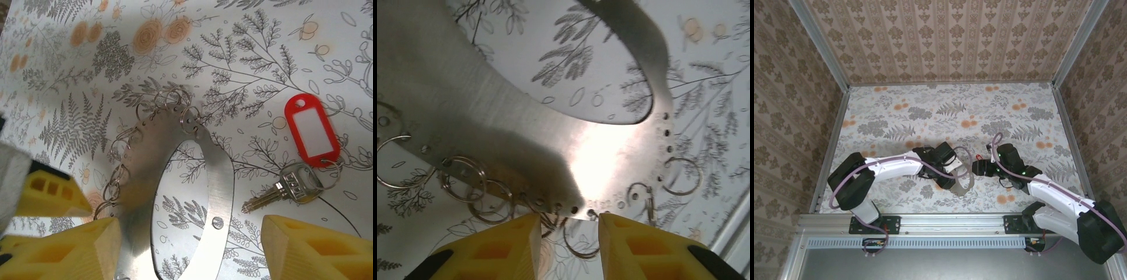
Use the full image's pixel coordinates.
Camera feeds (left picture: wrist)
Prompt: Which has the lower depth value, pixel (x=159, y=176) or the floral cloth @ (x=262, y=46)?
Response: The closer one is the floral cloth @ (x=262, y=46).

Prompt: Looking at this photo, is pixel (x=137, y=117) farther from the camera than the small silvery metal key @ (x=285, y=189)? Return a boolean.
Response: true

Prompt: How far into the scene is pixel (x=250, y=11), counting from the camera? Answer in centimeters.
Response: The depth is 18 cm.

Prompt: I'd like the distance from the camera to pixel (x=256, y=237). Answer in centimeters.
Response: The depth is 15 cm.

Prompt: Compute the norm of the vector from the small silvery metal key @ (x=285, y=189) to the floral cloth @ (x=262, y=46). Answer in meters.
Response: Approximately 0.11 m.

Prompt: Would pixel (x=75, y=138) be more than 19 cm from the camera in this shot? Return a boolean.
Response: true

